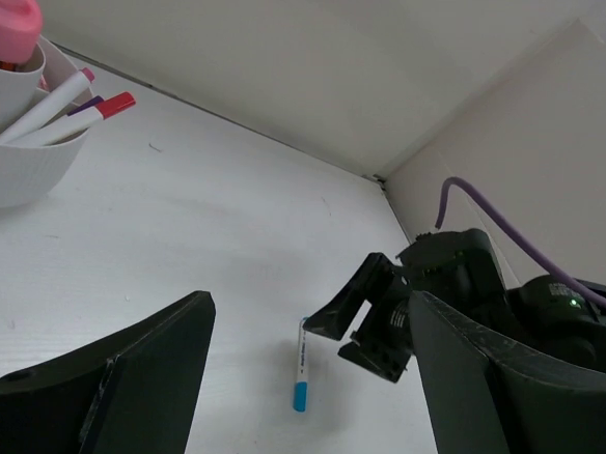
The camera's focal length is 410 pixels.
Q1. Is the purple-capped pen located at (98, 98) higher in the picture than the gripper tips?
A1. yes

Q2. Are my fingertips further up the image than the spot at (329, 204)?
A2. no

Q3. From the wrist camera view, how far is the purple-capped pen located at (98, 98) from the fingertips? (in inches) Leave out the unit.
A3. 11.4

